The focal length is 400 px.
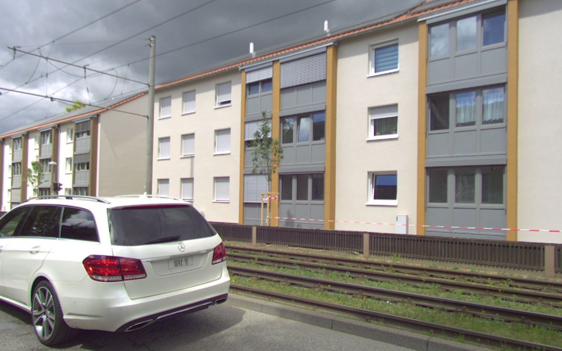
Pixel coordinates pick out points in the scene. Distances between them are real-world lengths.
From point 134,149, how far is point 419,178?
24.8 meters

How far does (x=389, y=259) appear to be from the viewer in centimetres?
1075

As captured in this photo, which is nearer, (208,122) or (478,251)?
(478,251)

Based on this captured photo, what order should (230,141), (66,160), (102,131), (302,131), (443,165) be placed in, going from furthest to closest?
(66,160) → (102,131) → (230,141) → (302,131) → (443,165)

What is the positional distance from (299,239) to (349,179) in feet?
19.7

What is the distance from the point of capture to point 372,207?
17.0 meters

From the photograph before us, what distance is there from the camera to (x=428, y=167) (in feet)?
50.6

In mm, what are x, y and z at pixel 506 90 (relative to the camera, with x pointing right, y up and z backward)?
(8037, 2966, -15366)

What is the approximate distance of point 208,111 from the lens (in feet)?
76.1

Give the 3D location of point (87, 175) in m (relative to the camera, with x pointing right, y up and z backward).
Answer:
(-15.52, 0.05, -30.66)

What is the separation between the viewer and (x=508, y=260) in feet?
30.4

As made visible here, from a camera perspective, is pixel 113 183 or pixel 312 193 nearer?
pixel 312 193

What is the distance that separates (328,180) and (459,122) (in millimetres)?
5450

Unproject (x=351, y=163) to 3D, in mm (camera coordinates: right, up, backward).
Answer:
(3031, 515, -17698)

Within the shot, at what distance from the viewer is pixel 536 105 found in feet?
45.9

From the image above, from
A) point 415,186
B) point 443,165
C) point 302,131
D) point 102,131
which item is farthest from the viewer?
point 102,131

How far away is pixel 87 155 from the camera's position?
30.7 meters

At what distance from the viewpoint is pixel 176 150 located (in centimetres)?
2469

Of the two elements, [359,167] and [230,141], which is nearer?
[359,167]

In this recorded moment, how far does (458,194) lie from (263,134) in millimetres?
7787

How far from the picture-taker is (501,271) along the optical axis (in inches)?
366

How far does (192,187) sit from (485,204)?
15630mm

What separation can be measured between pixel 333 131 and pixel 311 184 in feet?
8.24
